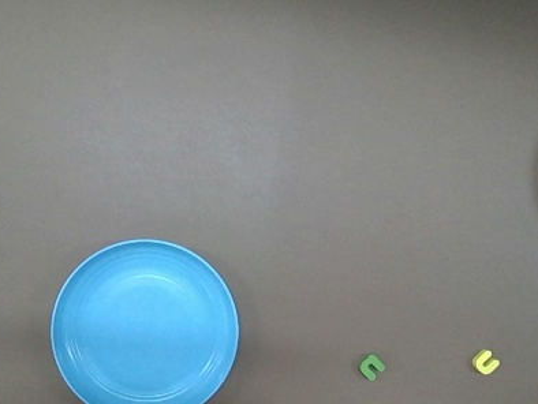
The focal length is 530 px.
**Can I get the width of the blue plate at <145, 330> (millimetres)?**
Approximately 199 mm

